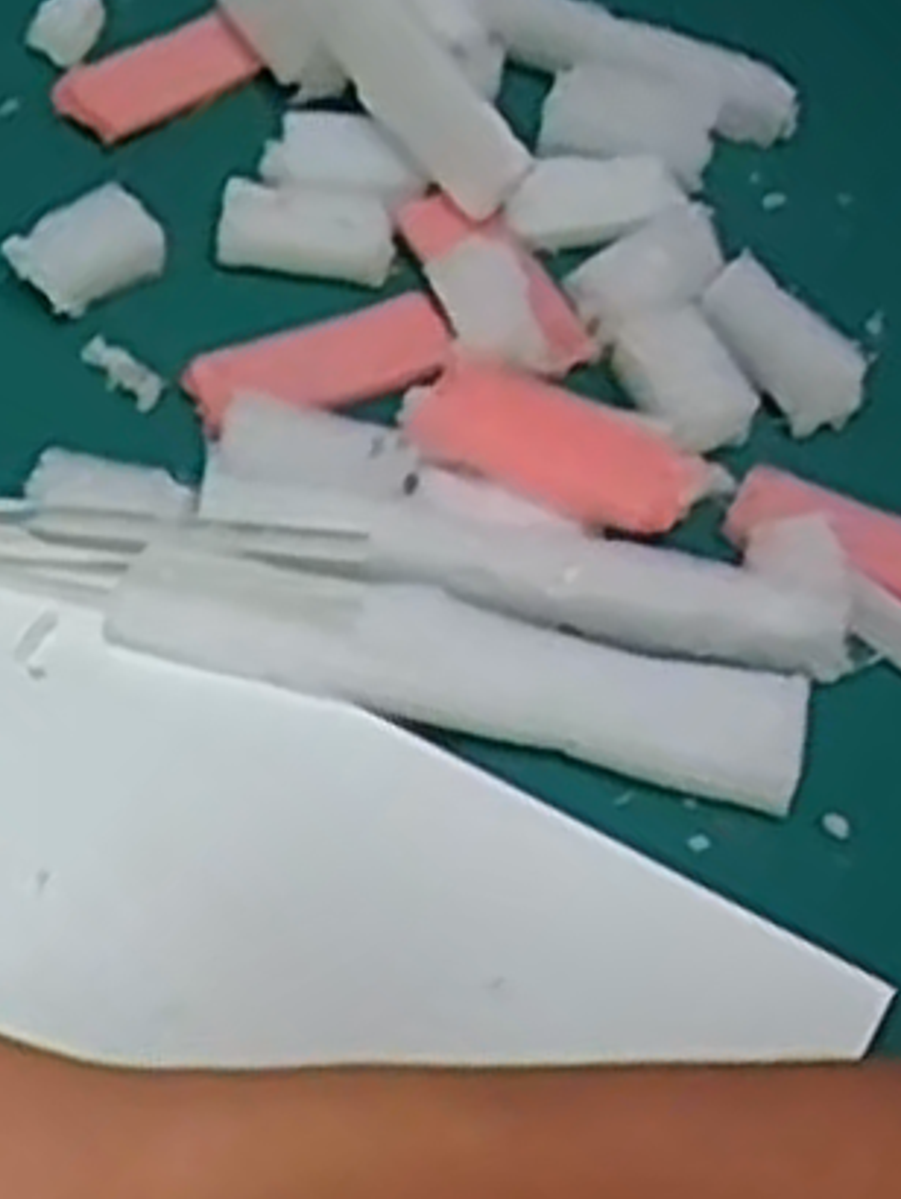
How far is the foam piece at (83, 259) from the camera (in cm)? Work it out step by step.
Edges: (22, 284), (153, 216)
Actual size ≈ 4.4 cm
Size in the image = √((153 − 22)² + (284 − 216)²) = 148 px
Focal length ≈ 2010 px
Distance from the camera = focal length × actual size ÷ size in the image = 2010 × 4.4 ÷ 148 = 59.8 cm
